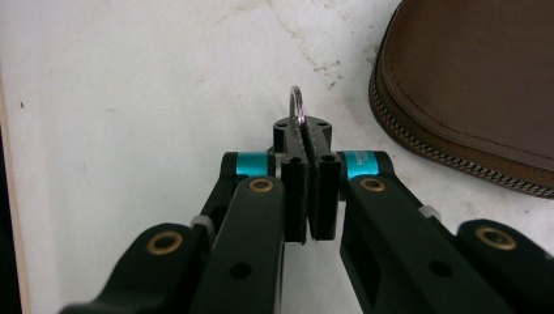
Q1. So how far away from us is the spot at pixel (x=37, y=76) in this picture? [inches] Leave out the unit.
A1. 5.5

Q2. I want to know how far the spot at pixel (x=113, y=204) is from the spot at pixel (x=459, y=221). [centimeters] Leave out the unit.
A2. 13.7

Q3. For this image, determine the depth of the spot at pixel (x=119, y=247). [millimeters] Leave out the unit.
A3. 108

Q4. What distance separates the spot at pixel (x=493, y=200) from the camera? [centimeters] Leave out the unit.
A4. 11.2

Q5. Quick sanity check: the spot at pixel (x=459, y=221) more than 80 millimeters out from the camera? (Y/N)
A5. Y

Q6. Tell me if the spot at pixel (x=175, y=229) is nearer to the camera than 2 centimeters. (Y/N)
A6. N

